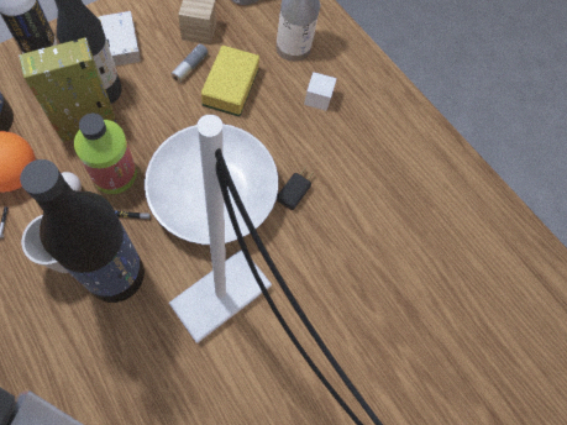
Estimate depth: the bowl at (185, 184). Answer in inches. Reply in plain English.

Around 28.2 inches.

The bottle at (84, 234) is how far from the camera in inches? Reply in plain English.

Close to 18.1 inches.

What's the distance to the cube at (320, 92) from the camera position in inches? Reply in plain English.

It's about 29.8 inches away.

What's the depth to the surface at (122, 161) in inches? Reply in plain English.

About 25.4 inches from the camera.

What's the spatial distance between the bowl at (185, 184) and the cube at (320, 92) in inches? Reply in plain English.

About 9.5 inches apart.

